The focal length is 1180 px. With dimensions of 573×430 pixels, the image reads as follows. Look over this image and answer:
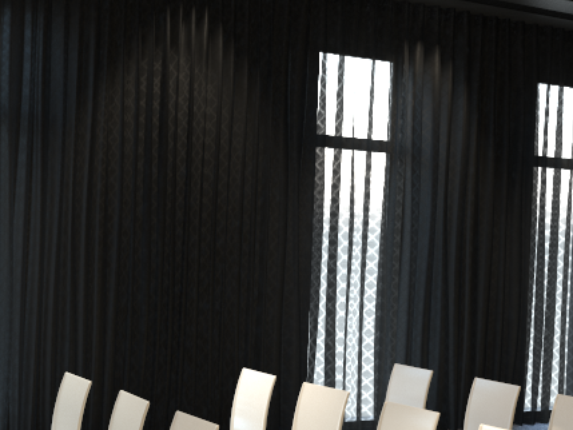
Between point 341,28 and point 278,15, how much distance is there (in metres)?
0.51

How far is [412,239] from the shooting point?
944 cm

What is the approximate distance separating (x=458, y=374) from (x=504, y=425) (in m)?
3.91

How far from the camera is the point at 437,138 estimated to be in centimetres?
953

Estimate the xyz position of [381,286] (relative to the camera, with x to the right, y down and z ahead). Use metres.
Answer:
(0.75, 0.56, 9.27)

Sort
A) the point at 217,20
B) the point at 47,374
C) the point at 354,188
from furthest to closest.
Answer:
the point at 354,188 > the point at 217,20 > the point at 47,374

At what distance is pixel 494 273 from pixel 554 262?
627 mm

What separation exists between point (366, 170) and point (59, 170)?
96.8 inches

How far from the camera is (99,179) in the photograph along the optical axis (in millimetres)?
8171

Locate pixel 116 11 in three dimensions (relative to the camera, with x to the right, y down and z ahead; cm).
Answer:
(-116, -140, 831)

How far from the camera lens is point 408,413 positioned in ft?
15.9

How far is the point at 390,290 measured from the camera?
9358 mm

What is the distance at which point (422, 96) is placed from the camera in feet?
31.2

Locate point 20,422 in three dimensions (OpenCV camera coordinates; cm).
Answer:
(-179, 140, 804)

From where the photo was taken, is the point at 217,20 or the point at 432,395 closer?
the point at 217,20

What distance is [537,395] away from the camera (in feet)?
33.1

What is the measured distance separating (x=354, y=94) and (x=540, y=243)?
2.21m

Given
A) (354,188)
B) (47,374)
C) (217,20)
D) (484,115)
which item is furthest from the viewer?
(484,115)

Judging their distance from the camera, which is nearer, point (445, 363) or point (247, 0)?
point (247, 0)

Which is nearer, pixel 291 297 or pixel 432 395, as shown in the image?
pixel 291 297

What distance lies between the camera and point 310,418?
544 cm

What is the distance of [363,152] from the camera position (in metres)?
9.26

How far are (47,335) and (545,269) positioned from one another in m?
4.49
